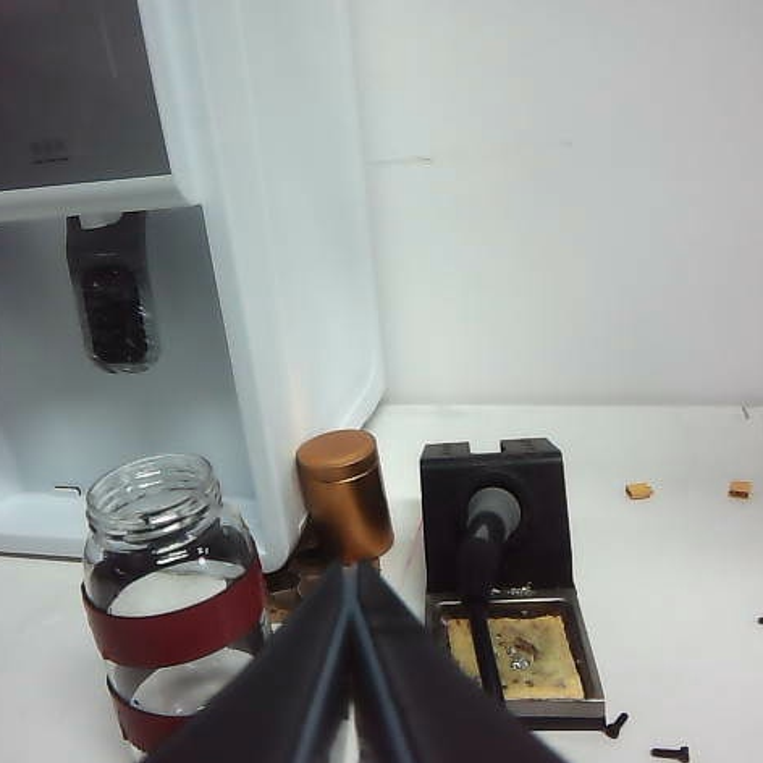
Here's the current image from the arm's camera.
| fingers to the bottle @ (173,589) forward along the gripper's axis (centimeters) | 12 |
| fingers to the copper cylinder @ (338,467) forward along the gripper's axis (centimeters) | 26 |
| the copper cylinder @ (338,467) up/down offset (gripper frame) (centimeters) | down: 17 |
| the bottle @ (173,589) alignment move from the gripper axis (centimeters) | left: 5, down: 11 |
